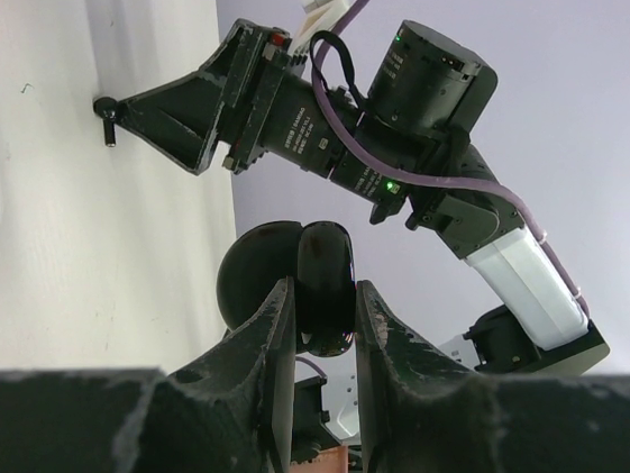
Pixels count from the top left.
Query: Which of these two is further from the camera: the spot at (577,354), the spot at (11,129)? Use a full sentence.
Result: Between the spot at (577,354) and the spot at (11,129), the greater distance from the camera belongs to the spot at (577,354).
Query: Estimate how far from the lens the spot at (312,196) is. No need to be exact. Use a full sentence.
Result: The z-distance from the camera to the spot at (312,196) is 799mm.
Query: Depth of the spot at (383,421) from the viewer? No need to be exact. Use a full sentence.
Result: The range from the camera to the spot at (383,421) is 66mm.
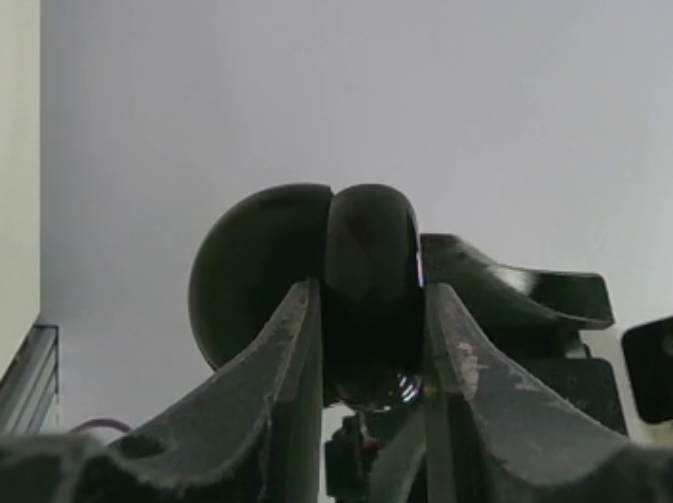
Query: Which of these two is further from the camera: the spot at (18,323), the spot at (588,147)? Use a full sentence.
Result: Between the spot at (18,323) and the spot at (588,147), the greater distance from the camera belongs to the spot at (588,147).
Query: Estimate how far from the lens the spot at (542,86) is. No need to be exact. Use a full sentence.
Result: The z-distance from the camera to the spot at (542,86) is 795mm.
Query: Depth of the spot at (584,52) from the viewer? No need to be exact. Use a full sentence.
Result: The range from the camera to the spot at (584,52) is 790mm.
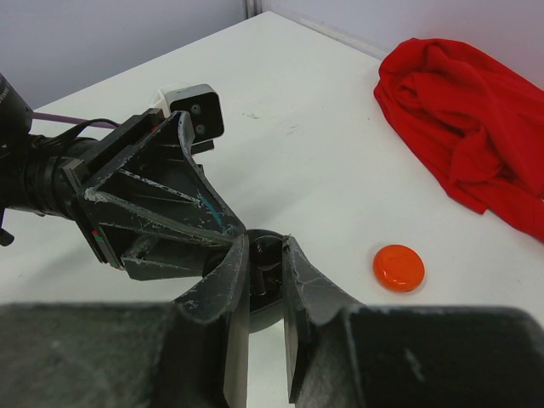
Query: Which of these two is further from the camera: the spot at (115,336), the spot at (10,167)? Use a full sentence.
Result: Between the spot at (115,336) and the spot at (10,167), the greater distance from the camera belongs to the spot at (10,167).
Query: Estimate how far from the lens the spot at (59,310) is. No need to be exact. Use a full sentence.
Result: The z-distance from the camera to the spot at (59,310) is 34mm.
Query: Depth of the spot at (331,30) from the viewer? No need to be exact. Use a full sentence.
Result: The range from the camera to the spot at (331,30) is 634mm.
